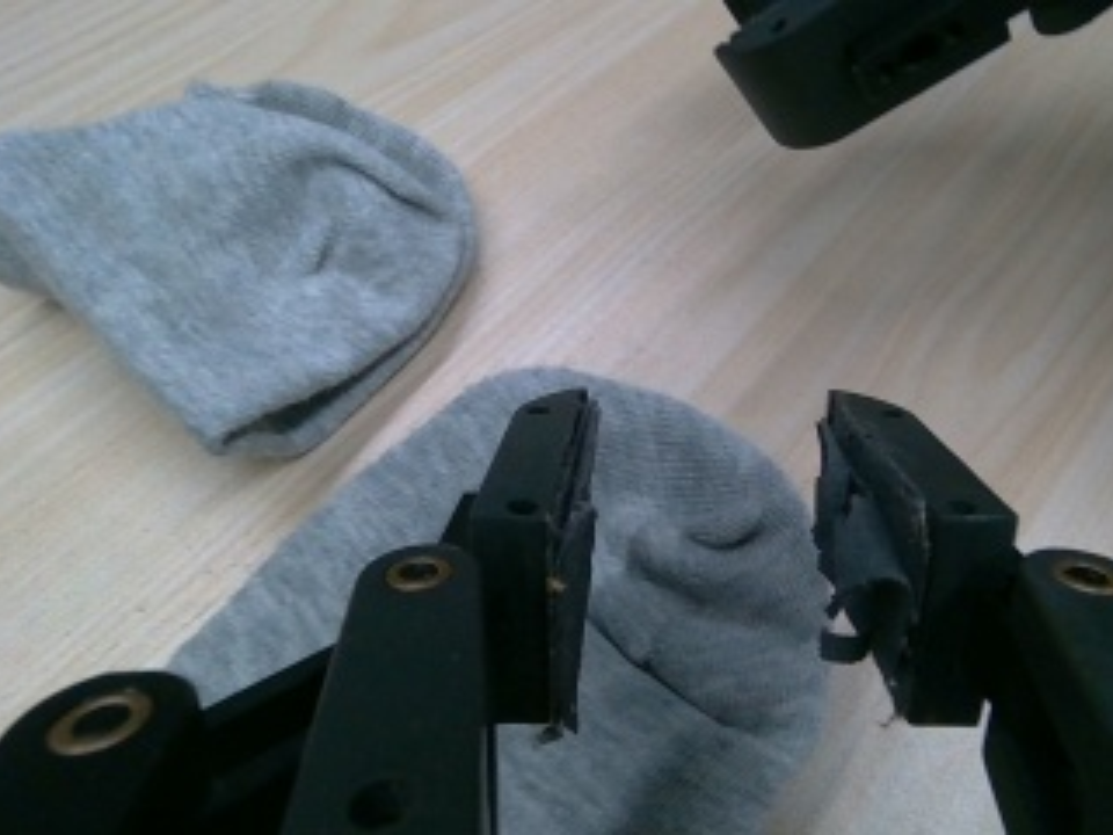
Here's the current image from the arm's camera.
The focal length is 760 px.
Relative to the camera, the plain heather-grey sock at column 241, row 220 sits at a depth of 5.8 in.
